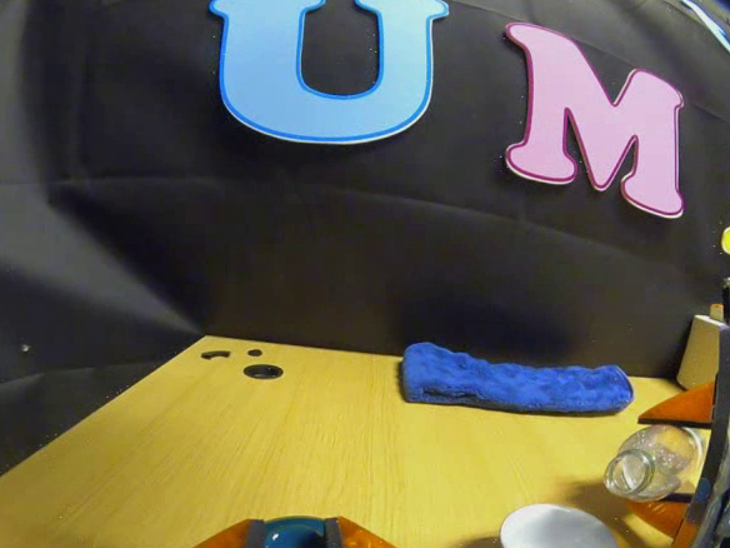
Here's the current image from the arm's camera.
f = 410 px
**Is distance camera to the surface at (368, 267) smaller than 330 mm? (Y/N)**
N

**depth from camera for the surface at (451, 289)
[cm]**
approx. 59.4 cm

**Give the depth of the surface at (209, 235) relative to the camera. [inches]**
approx. 22.2 in

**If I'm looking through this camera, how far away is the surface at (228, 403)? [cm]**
approx. 40.7 cm

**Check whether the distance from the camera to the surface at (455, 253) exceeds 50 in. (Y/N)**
N

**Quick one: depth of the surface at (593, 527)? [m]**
approx. 0.169 m

